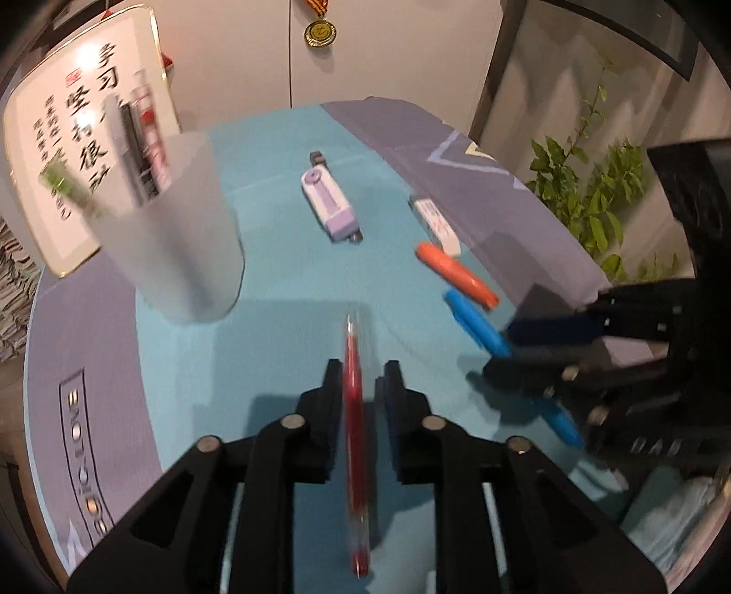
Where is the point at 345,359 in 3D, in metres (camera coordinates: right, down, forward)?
(-0.012, 0.034, 0.152)

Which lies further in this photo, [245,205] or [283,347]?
[245,205]

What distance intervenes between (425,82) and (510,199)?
521 millimetres

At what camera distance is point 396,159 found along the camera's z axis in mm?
267

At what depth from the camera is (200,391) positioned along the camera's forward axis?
0.436ft

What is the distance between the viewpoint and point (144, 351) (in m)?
0.14

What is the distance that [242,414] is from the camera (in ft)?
0.43

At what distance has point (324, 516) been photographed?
10.5cm

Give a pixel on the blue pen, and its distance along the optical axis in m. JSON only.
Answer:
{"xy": [475, 320], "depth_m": 0.164}

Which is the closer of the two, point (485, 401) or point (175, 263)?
point (175, 263)

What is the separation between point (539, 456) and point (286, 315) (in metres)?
0.15

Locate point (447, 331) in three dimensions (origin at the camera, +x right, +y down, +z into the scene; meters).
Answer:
(0.050, 0.021, 0.168)

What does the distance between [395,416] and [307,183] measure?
0.627 ft

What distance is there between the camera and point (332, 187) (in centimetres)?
20.2

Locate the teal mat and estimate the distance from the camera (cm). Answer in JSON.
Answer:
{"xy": [283, 274], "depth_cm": 18.0}

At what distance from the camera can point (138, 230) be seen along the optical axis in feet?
0.28

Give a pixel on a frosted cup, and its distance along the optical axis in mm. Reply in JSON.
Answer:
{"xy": [178, 238], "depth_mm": 104}

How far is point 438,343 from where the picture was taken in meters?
0.16

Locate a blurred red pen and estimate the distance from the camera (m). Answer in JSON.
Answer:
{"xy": [354, 411], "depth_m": 0.134}

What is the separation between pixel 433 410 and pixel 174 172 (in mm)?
197

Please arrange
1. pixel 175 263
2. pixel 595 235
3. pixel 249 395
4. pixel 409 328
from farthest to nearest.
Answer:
pixel 595 235, pixel 409 328, pixel 249 395, pixel 175 263
